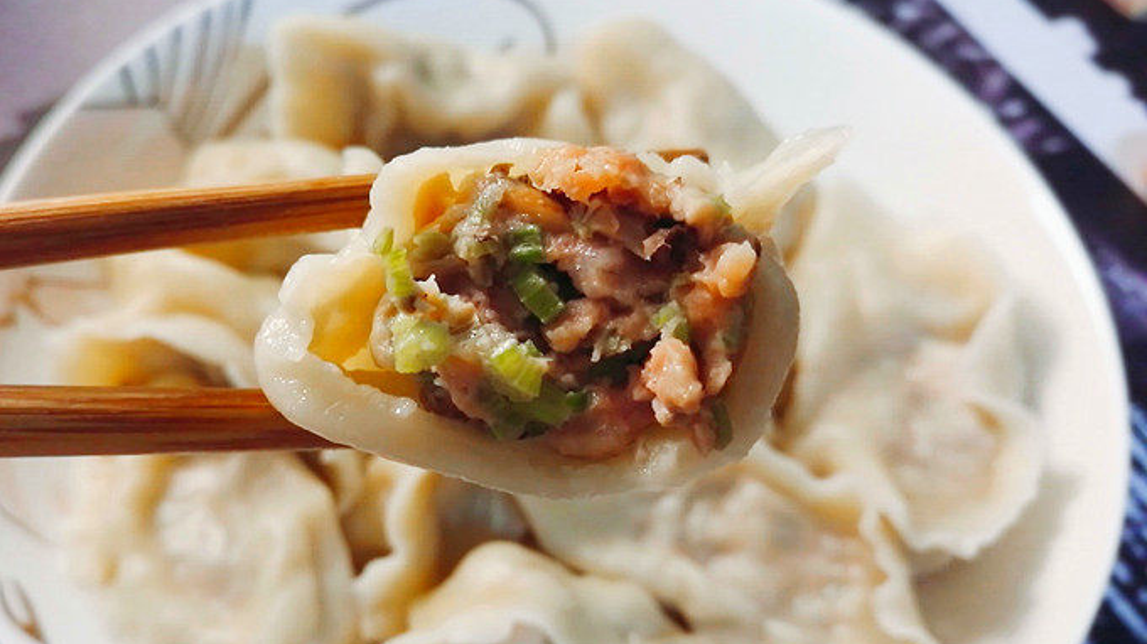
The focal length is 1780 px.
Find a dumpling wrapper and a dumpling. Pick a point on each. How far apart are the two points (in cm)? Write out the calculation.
Dumpling wrapper: at (459, 445), depth ~ 14.0 cm
Dumpling: at (545, 314), depth ~ 13.9 cm
Gap across the image ~ 1.2 cm
Depth gap = 14.0 - 13.9 = 0.1 cm
Total distance = sqrt(gap across the image**2 + depth gap**2) = sqrt(1.2**2 + 0.1**2) = 1.2 cm
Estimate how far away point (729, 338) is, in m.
0.139
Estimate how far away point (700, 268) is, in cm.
13.9
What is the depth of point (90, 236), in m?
0.154
